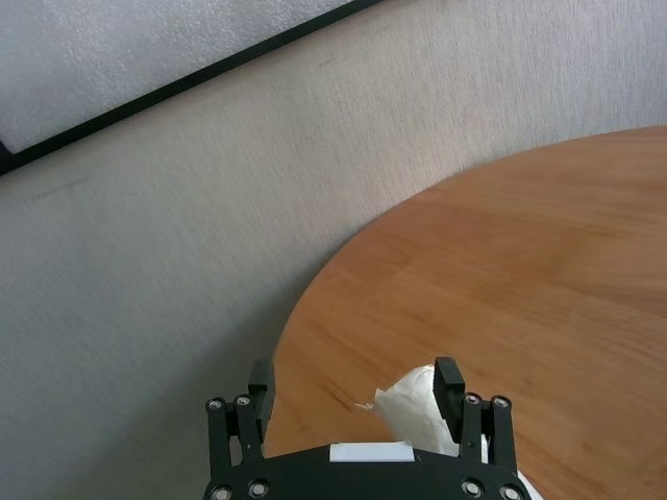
Q: Give the range difference of the point at x=554, y=27 relative to the point at x=320, y=97.
A) 7 cm
B) 3 cm
A: A) 7 cm
Q: I'm wondering how far the point at x=299, y=322 is from the point at x=320, y=97.
A) 26 cm
B) 13 cm
C) 6 cm
A: A) 26 cm
Q: So how far away from us is the point at x=268, y=109 in this picture?
A) 46 cm
B) 29 cm
A: A) 46 cm
Q: What is the depth value of the point at x=403, y=84?
A) 204 cm
B) 80 cm
C) 50 cm
D) 128 cm
A: C) 50 cm
